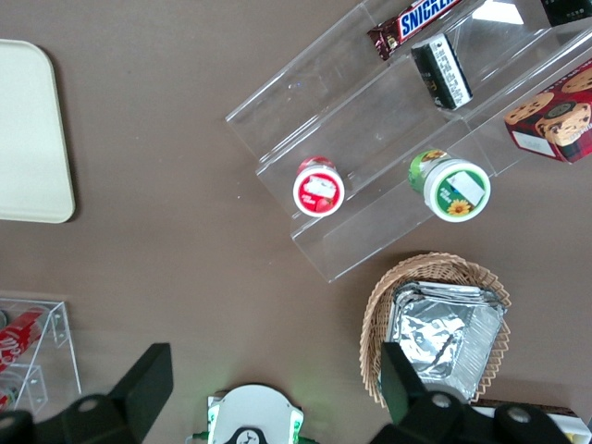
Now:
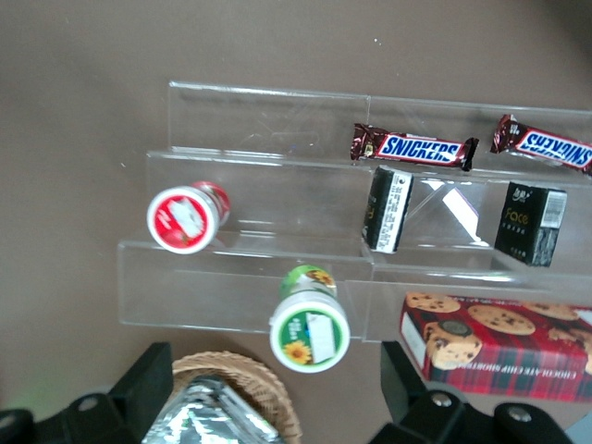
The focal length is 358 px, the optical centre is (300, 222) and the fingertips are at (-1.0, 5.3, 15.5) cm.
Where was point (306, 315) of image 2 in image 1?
[447, 181]
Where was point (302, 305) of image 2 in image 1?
[438, 178]
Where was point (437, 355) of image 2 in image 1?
[558, 138]
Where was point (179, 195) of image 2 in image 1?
[305, 178]
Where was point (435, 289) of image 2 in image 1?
[524, 98]
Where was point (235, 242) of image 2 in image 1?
[352, 184]
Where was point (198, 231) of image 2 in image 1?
[333, 190]
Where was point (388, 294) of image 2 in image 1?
[490, 130]
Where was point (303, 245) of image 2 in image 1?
[400, 147]
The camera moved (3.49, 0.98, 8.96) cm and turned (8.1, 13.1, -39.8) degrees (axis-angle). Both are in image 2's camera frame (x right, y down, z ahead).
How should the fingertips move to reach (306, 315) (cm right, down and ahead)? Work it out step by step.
Match in image 1: (447, 181)
Lens distortion: small
Corrected for the turn = (447, 181) rotated by (-8.1, -13.1, 39.8) degrees = (341, 301)
Shift in x = 341 - 306 = 35 px
Pixels from centre = 341 - 300 = 41 px
Depth = (focal length · move right - pixels from centre · move ahead) / shift = (358 · 3.49 - 41 · 8.96) / 35 = (1249.42 - 367.36) / 35 = 882.06 / 35 = 25.2 cm
Right of the camera = (x - centre x) · depth / focal length = (306 - 300) · 25.2 / 358 = 0.4 cm
Down from the camera = (y - centre y) · depth / focal length = (315 - 222) · 25.2 / 358 = 6.5 cm
Offset = (right, down, depth) - fingertips = (0.4, 6.5, 25.2) - (-1.0, 5.3, 15.5) = (1.4, 1.2, 9.7) cm
Between the fingers? no
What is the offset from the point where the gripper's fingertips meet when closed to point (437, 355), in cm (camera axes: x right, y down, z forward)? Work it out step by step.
Match in image 1: (558, 138)
Lens distortion: small
Corrected for the turn = (558, 138) rotated by (-8.1, -13.1, 39.8) degrees = (435, 330)
Shift in y = 330 - 355 = -25 px
Pixels from centre = 330 - 222 = 108 px
Depth = (focal length · move down - pixels from centre · move ahead) / shift = (358 · 0.98 - 108 · 8.96) / (-25) = (350.84 - 967.68) / (-25) = -616.84 / (-25) = 24.7 cm
Right of the camera = (x - centre x) · depth / focal length = (437 - 300) · 24.7 / 358 = 9.5 cm
Down from the camera = (y - centre y) · depth / focal length = (355 - 222) · 24.7 / 358 = 9.2 cm
Offset = (right, down, depth) - fingertips = (9.5, 9.2, 24.7) - (-1.0, 5.3, 15.5) = (10.5, 3.9, 9.2) cm
Between the fingers? no
